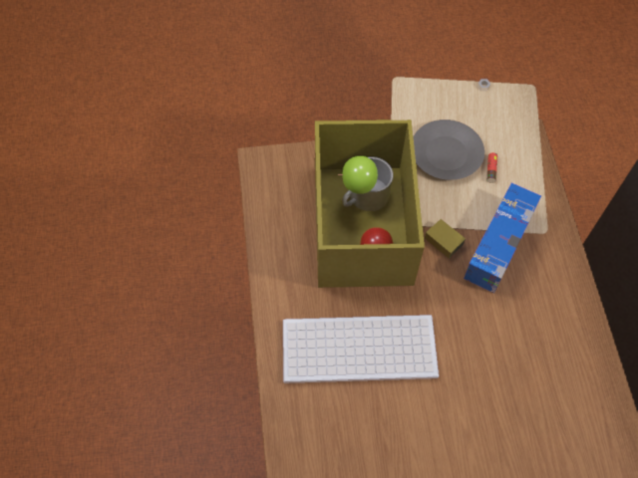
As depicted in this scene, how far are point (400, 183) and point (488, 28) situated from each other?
5.386ft

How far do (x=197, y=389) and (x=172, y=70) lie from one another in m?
1.290

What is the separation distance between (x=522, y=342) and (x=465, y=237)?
0.257 metres

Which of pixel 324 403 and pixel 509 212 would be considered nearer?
pixel 324 403

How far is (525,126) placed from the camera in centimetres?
180.5

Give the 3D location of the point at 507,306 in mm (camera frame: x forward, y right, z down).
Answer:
(1588, 388, 138)

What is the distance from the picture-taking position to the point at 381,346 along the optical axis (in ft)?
5.020

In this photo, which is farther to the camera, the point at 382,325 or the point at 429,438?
the point at 382,325

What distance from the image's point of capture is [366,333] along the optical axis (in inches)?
60.63

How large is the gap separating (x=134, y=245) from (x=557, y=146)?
5.115 ft

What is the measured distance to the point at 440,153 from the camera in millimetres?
1762

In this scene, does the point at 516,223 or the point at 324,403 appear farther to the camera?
the point at 516,223

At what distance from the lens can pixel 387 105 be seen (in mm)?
2919

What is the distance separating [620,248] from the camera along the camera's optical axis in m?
2.211

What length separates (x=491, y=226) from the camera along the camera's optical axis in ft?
5.226

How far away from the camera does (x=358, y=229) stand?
1667 millimetres

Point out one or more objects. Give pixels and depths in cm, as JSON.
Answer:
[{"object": "keyboard", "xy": [359, 349], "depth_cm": 152.4}, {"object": "block", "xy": [445, 238], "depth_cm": 163.0}]

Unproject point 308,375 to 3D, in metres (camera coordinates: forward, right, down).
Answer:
(1.500, -0.020, 0.266)
